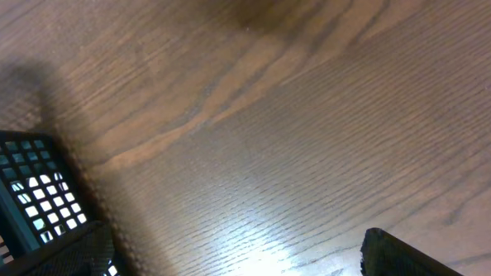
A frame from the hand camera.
The side-to-side move that centers the gripper on the black basket at x=30, y=207 is 16.8 centimeters to the left.
The approach depth from the fingertips to the black basket at x=30, y=207 is about 10.5 centimeters.
